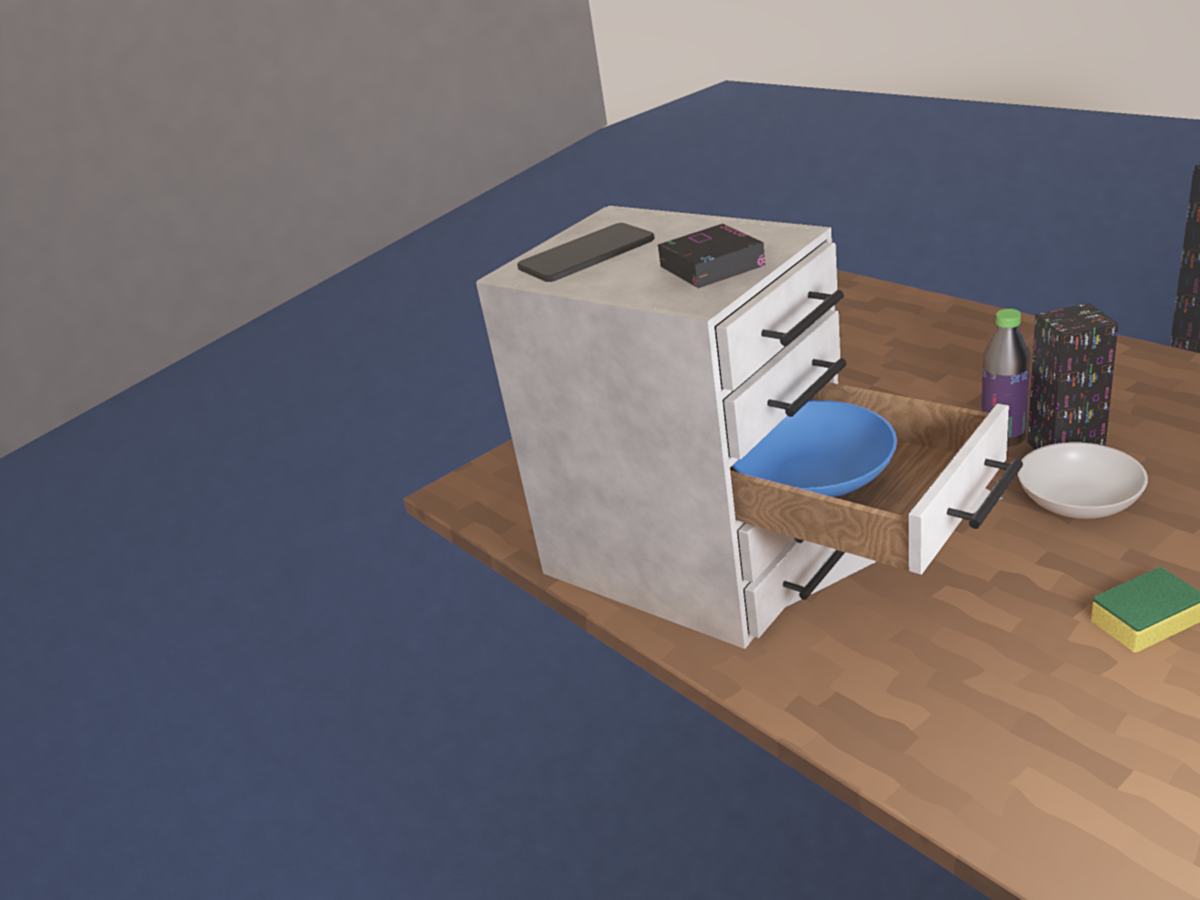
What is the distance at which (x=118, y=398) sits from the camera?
4223mm

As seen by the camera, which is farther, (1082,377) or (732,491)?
(1082,377)

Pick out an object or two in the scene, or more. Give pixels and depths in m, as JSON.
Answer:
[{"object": "bowl", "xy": [823, 449], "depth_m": 1.217}]

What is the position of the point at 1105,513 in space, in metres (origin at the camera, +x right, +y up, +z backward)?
(0.607, -0.076, -1.277)

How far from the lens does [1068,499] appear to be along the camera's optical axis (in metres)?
1.35

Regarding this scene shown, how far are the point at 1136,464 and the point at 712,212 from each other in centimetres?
383.7

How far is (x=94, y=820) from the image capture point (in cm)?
230.7

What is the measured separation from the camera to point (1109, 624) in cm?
113.8

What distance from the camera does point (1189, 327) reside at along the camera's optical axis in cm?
313.5

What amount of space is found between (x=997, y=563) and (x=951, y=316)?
689 millimetres

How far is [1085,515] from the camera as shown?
128.3 cm

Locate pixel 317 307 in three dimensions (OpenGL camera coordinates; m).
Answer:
(-1.259, 0.635, -4.738)

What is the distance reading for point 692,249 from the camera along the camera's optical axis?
1096 millimetres

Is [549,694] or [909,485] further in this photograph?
[549,694]

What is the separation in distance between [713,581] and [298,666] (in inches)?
68.56

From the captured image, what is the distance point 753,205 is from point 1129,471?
383.2cm

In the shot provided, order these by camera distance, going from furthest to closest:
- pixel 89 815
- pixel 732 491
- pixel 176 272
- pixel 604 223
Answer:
pixel 176 272, pixel 89 815, pixel 604 223, pixel 732 491

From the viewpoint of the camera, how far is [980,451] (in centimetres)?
107.8
